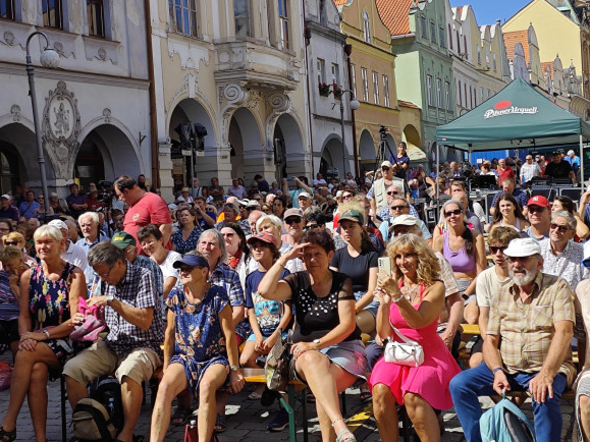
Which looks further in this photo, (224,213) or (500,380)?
(224,213)

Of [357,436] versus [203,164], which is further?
[203,164]

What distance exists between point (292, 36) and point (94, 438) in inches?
890

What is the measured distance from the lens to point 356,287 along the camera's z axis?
6711 mm

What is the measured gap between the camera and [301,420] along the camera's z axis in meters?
6.52

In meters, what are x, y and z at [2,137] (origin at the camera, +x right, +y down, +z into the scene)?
(-6.25, -1.78, 18.09)

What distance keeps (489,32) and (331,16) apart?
3154 centimetres

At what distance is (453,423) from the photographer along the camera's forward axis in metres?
6.14

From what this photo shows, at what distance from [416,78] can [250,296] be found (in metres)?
38.0

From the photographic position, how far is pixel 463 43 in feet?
174

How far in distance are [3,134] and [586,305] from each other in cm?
1549

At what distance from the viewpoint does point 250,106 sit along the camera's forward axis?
24675mm

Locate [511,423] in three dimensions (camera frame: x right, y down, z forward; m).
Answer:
(1.25, 1.17, 4.82)

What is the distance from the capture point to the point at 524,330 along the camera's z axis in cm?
516

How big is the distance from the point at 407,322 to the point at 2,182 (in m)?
14.7

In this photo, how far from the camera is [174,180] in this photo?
2312 centimetres

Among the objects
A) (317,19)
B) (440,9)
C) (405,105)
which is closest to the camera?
(317,19)

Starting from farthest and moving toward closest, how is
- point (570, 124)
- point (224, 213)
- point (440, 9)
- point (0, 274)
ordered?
point (440, 9) > point (570, 124) > point (224, 213) > point (0, 274)

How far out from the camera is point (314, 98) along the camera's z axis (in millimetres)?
29665

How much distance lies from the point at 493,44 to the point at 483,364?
5932 cm

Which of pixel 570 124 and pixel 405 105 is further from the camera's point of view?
pixel 405 105

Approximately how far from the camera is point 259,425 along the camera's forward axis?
252 inches

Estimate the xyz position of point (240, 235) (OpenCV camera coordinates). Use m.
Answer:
(-0.50, 0.14, 7.84)
